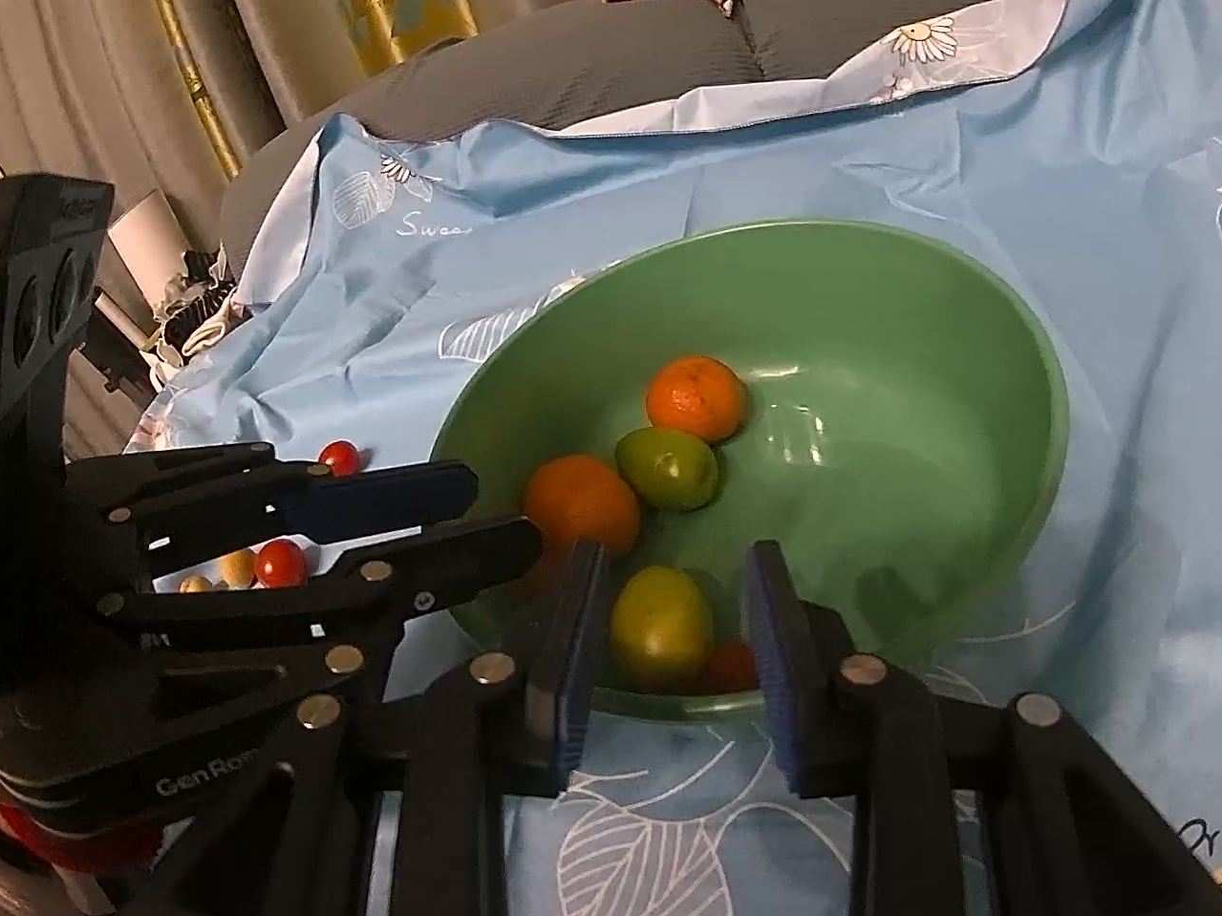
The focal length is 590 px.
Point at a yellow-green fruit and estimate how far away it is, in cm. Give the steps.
Position in the image: (675, 473)
Edge pixels: (667, 429), (667, 509)
Apparent size = 509 - 429 = 80 px
Real size ≈ 3.1 cm
Distance from the camera = focal length × real size / apparent size = 590 × 3.1 / 80 = 22.9 cm
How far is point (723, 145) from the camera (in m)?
0.521
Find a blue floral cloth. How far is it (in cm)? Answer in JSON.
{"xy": [1110, 116], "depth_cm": 36.5}
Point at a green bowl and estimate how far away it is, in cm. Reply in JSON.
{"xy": [898, 447], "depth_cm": 22.7}
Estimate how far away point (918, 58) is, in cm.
41.6
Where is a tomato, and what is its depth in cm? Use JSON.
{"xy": [283, 564], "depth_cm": 25.3}
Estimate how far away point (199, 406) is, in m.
0.442
